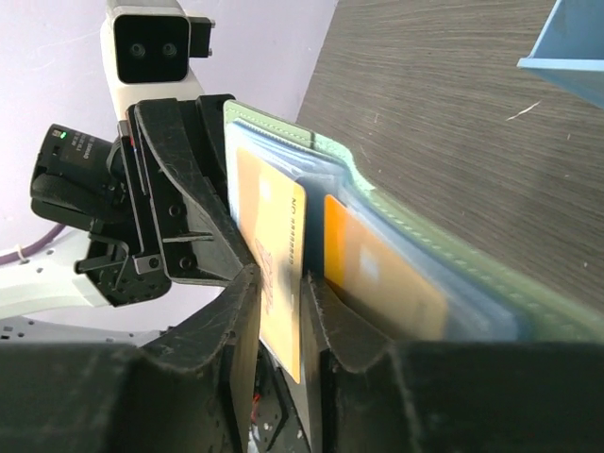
the spot at (x=560, y=125) z distance from camera (cm) = 25.5
estimated depth of the spot at (x=472, y=316) (cm) = 8.1
the spot at (x=237, y=297) depth from viewpoint (cm) = 10.6
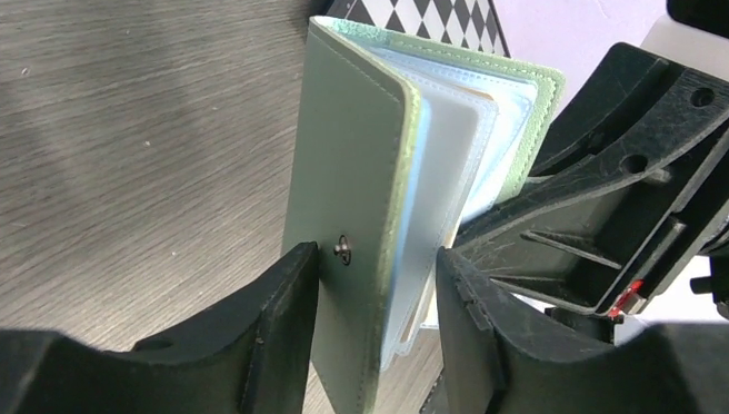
the spot at (x=286, y=167) z distance from camera (cm) = 30.0
estimated depth of the spot at (x=436, y=373) (cm) = 46.8
the spot at (x=278, y=404) depth from viewpoint (cm) = 8.7
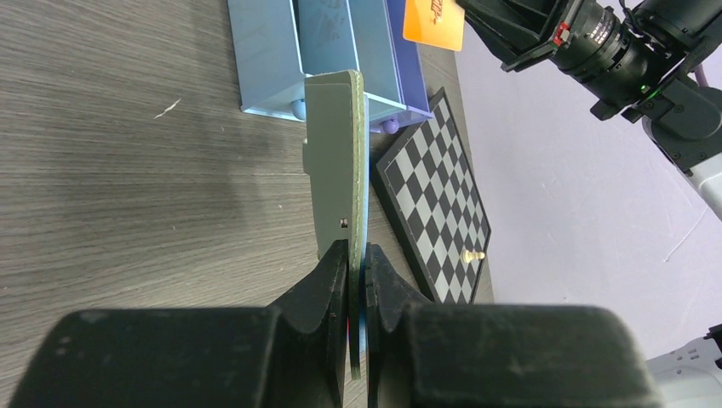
the spot at (x=577, y=293) z distance from camera (cm) = 72.8
estimated depth of the spot at (x=346, y=318) (cm) = 10.7
the spot at (x=642, y=30) depth from viewpoint (cm) = 32.8
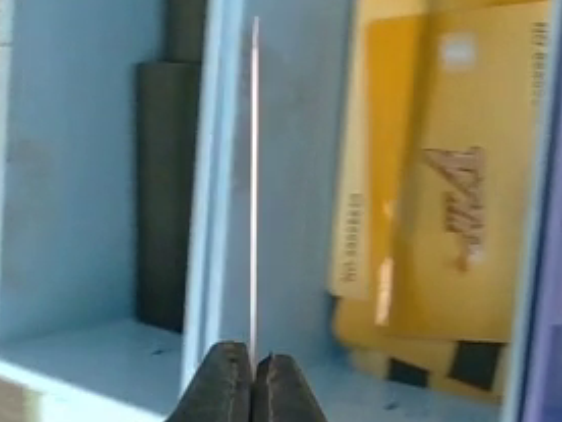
the spot at (x=123, y=314) z distance from camera (cm) = 28.4
estimated depth of the spot at (x=542, y=351) (cm) = 16.8
the spot at (x=104, y=27) depth from viewpoint (cm) = 26.5
